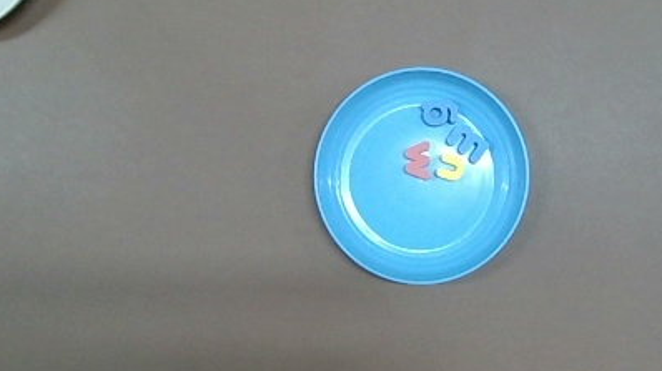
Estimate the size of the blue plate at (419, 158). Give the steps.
True size ≈ 19.7 cm
Edge pixels: (421, 69), (421, 283)
Apparent size = 283 − 69 = 214 px
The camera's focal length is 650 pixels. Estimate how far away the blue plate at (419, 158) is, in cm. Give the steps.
Distance from the camera = focal length × true size / apparent size = 650 × 19.7 / 214 = 59.8 cm
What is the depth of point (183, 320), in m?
0.63
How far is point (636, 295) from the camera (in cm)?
61.9
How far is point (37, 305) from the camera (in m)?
0.63
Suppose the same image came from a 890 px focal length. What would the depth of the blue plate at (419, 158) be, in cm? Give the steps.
Distance from the camera = focal length × true size / apparent size = 890 × 19.7 / 214 = 81.9 cm
